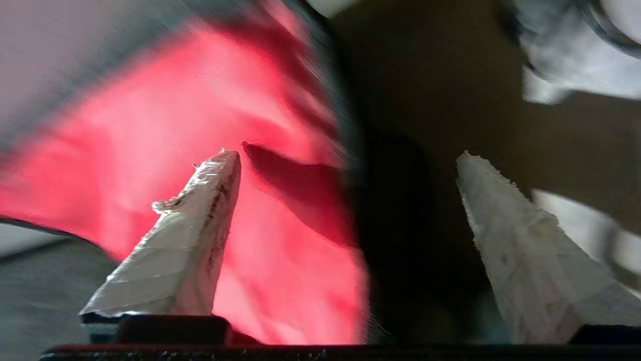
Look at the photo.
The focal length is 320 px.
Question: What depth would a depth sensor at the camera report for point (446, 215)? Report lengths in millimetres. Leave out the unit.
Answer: 231

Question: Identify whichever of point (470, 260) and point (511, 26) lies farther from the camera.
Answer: point (470, 260)

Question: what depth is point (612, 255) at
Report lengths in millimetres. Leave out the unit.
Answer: 186

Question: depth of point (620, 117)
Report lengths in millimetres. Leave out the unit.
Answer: 166

